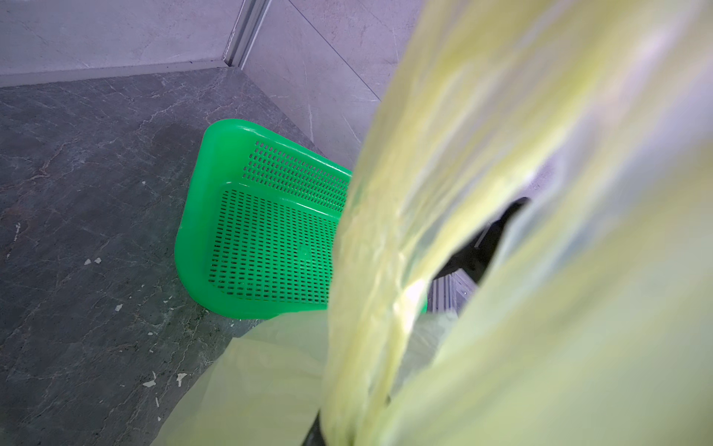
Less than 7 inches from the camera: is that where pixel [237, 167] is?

no

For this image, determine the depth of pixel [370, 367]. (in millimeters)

~76 millimeters

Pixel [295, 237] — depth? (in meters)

~0.431 meters

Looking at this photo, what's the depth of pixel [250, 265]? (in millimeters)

~352 millimeters

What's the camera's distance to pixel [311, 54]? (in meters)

~0.576 meters

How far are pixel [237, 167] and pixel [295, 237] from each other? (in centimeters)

~13.9 centimeters

